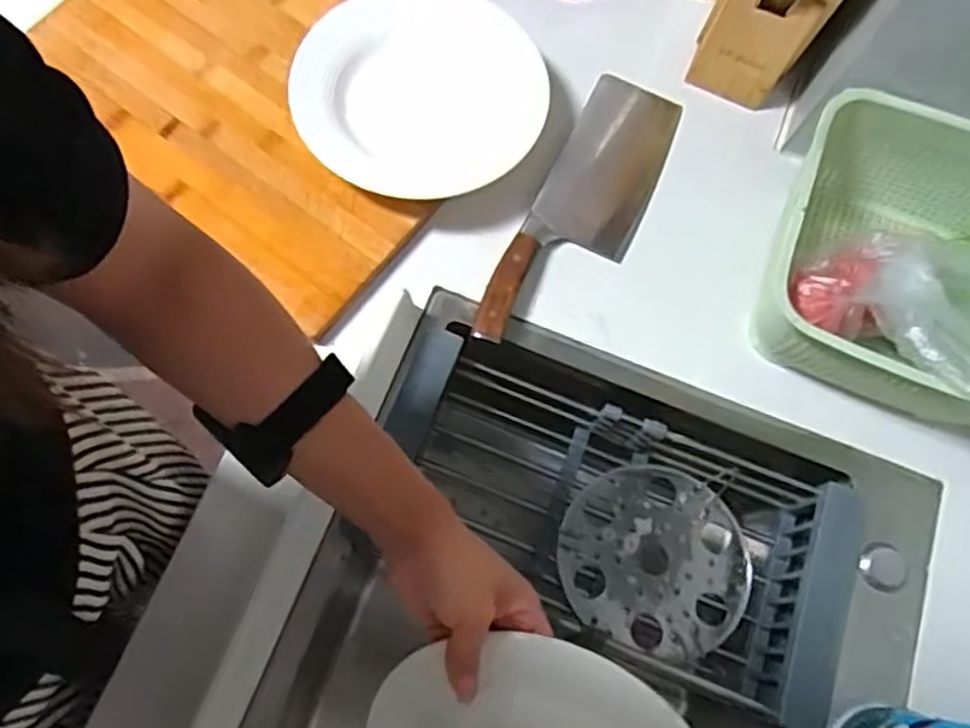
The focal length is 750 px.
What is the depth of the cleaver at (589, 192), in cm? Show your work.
Edge pixels: (635, 84), (497, 342)
True size ~ 26.0 cm
Apparent size = sqrt((635 - 497)**2 + (342 - 84)**2) = 293 px
Depth = focal length * true size / apparent size = 750 * 26.0 / 293 = 66.6 cm
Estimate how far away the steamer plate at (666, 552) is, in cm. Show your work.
Edge pixels: (658, 465), (658, 659)
True size ~ 16.9 cm
Apparent size = 659 - 465 = 194 px
Depth = focal length * true size / apparent size = 750 * 16.9 / 194 = 65.3 cm
